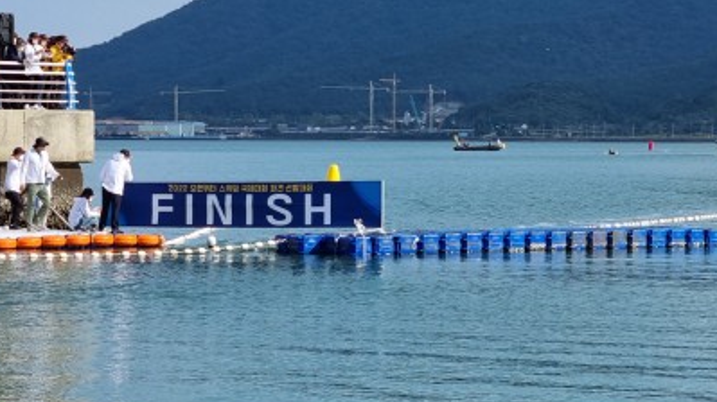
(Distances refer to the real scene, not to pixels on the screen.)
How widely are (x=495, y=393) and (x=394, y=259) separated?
21232mm

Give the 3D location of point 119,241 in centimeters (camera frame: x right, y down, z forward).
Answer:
(-556, 94, 4346)

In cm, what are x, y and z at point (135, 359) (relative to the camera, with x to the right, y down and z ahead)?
(-317, 226, 2657)

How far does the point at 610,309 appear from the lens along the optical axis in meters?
33.7

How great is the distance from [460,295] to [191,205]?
8949 millimetres

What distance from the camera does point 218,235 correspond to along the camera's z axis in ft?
182

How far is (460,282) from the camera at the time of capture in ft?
128

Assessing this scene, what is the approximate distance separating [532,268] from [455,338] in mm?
13425

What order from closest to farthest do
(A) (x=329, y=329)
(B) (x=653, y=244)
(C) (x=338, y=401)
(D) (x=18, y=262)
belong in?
(C) (x=338, y=401) < (A) (x=329, y=329) < (D) (x=18, y=262) < (B) (x=653, y=244)

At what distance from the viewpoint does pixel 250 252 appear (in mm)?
46894

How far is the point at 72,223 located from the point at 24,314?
12.1 m

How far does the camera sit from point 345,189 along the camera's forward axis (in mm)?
43180

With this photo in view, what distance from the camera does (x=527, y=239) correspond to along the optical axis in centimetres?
4776

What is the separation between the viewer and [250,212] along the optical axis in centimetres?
4278

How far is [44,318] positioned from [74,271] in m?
8.14

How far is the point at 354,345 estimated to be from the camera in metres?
28.5

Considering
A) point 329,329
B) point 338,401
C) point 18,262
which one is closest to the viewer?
point 338,401

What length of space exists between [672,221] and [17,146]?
28795 mm

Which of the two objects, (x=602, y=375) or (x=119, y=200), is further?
(x=119, y=200)

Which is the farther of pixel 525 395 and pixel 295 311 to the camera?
pixel 295 311

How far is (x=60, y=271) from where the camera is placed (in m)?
39.3

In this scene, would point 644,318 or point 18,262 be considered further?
point 18,262

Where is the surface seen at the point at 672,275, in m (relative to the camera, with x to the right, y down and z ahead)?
(6.97, 1.66, 41.08)
